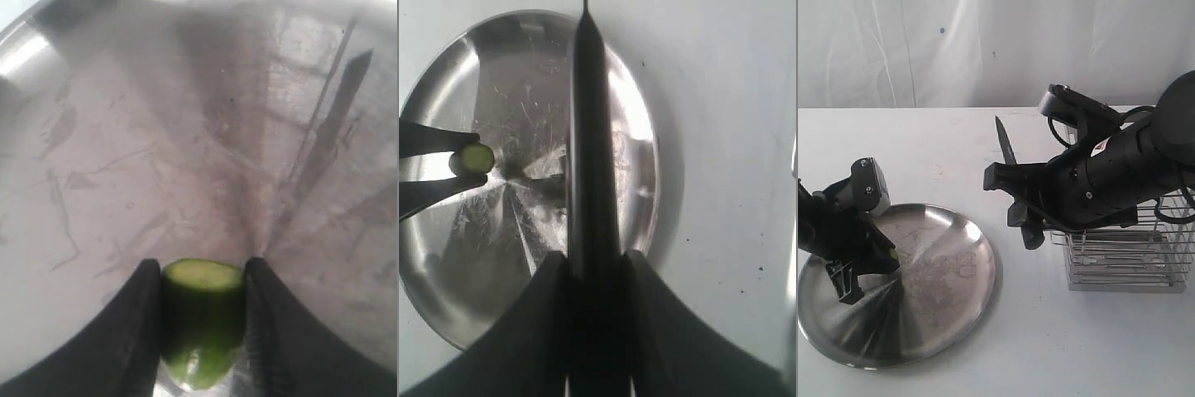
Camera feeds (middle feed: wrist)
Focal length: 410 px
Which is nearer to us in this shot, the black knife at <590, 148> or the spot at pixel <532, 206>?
black knife at <590, 148>

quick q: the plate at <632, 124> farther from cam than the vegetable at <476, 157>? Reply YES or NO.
NO

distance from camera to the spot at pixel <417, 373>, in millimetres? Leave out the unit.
351

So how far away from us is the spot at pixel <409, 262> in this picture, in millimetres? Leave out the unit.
357

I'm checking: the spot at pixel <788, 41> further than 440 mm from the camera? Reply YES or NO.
NO

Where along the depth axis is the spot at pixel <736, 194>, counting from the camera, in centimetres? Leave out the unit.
24

